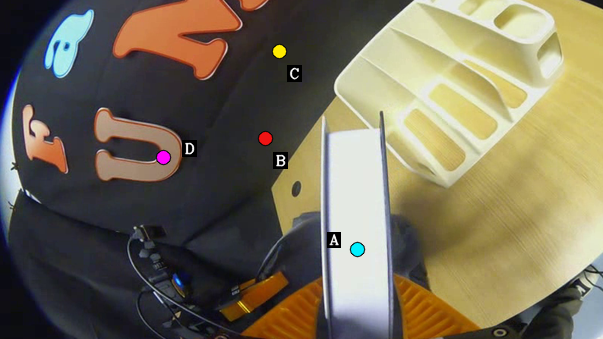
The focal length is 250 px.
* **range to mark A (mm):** 99
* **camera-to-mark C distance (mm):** 544
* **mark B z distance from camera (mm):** 766
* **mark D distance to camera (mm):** 659
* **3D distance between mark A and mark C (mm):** 586
